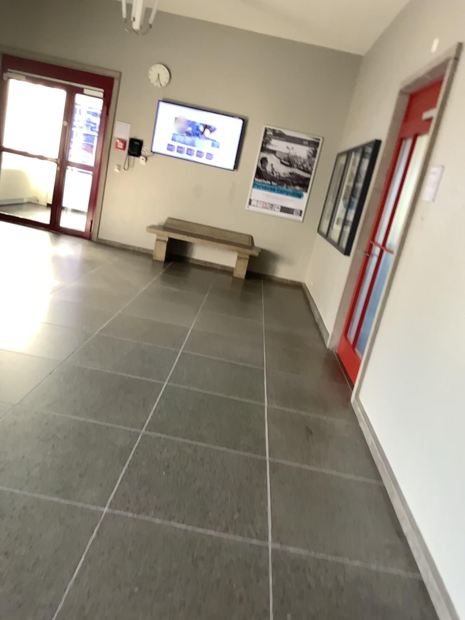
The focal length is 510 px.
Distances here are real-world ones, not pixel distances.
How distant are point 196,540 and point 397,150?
11.4 feet

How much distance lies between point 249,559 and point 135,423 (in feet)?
3.53

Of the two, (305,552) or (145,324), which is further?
(145,324)

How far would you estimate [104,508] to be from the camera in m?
2.11

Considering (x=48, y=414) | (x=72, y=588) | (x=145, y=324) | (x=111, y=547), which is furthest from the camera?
(x=145, y=324)

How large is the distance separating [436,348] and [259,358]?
1.97m

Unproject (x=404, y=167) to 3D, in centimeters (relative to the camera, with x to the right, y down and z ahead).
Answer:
(133, -110, 401)

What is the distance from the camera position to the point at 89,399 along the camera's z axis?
2.98 meters

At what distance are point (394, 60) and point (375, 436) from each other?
3.55m

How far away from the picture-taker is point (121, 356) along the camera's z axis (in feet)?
12.3

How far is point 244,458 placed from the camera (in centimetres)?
273

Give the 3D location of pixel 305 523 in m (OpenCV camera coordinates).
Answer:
(0.32, 0.96, 2.31)

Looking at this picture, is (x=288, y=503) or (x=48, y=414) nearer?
(x=288, y=503)

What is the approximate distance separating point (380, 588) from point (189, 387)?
1.79m

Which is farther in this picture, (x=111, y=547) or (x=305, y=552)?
(x=305, y=552)

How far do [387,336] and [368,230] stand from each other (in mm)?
1606

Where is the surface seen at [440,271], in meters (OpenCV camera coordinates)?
(1.09, -0.19, 2.71)

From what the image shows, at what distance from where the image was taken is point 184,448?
8.84 ft

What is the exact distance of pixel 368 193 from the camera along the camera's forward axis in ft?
16.1

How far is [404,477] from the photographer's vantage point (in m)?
2.58

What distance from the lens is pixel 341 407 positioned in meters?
3.69

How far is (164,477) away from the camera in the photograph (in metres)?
2.41

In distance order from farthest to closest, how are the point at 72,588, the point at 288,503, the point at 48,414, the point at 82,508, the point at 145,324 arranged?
1. the point at 145,324
2. the point at 48,414
3. the point at 288,503
4. the point at 82,508
5. the point at 72,588
